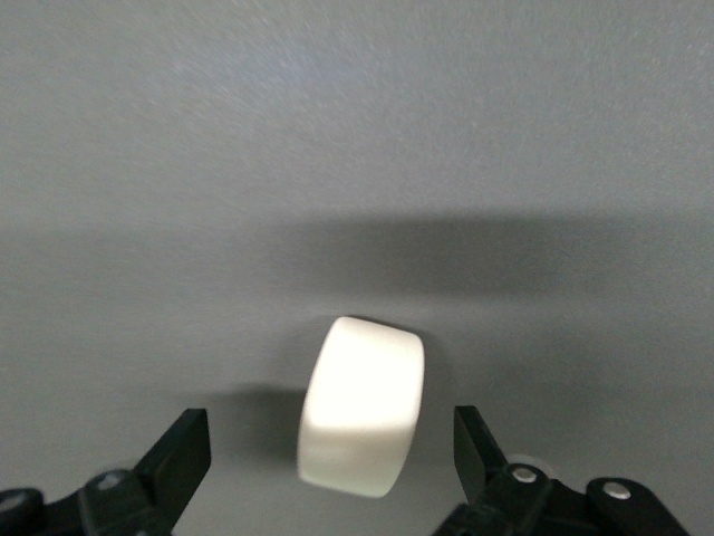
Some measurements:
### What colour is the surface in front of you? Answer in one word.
Grey

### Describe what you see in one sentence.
A smooth white object with rounded edges sits on a plain grey surface, with two black gripper fingers reaching in from the bottom corners.

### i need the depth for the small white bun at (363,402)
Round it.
Around 6 inches

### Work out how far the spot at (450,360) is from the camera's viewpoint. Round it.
Around 7 inches

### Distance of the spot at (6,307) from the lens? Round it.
Around 7 inches

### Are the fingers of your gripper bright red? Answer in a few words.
No, they are black.

